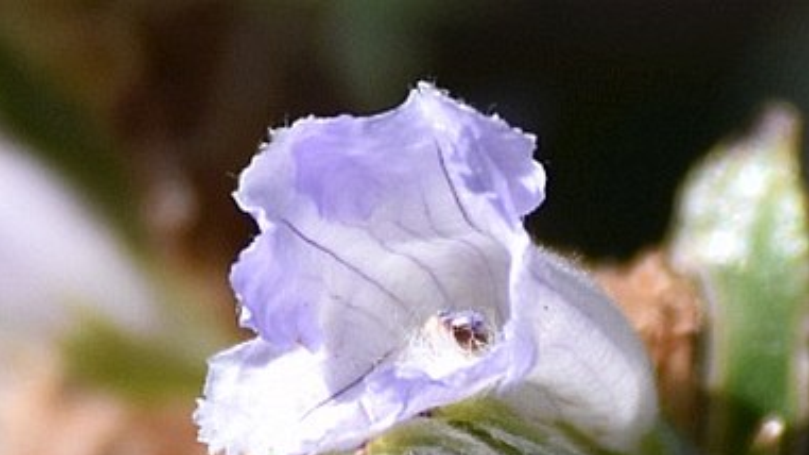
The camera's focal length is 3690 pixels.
point x=470, y=164 depth (cm) = 17.0
the flower corolla tube at x=408, y=292 depth (cm) = 17.7
point x=143, y=188 depth (cm) = 25.1
point x=79, y=32 depth (cm) = 25.2
point x=202, y=122 depth (cm) = 25.3
